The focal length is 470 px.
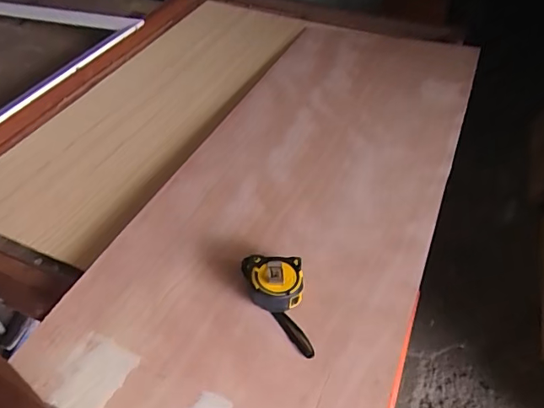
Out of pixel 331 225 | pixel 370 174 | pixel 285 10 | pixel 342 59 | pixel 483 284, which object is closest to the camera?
pixel 331 225

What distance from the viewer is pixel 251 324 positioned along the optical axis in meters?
0.572

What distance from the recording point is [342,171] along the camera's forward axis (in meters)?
0.803

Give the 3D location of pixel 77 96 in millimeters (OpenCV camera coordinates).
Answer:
(-409, -226, 965)

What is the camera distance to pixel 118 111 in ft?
3.247

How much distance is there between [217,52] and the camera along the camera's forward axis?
1.116 m

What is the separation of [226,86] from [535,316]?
1245 millimetres

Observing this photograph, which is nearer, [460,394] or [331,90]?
[331,90]

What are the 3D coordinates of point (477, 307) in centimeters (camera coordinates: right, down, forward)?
(67.9, 34.2, 158.7)

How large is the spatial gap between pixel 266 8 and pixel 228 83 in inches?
12.31

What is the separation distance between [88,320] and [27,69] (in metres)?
0.806

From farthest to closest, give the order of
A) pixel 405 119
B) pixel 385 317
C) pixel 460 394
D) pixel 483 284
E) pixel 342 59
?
pixel 483 284 > pixel 460 394 > pixel 342 59 > pixel 405 119 > pixel 385 317

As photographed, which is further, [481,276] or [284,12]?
[481,276]

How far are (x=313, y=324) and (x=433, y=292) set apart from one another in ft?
3.816

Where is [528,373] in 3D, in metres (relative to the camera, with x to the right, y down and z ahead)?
(0.770, 0.509, 1.451)

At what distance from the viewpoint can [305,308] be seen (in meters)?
0.583

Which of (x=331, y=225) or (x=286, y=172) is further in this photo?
(x=286, y=172)

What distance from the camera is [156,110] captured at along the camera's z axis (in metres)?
0.998

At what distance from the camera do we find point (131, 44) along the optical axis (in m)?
1.109

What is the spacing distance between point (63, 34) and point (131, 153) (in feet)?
1.808

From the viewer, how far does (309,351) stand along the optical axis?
54.6 centimetres

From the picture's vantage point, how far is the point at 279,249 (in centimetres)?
65.2

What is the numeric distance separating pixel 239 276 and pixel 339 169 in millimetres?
291
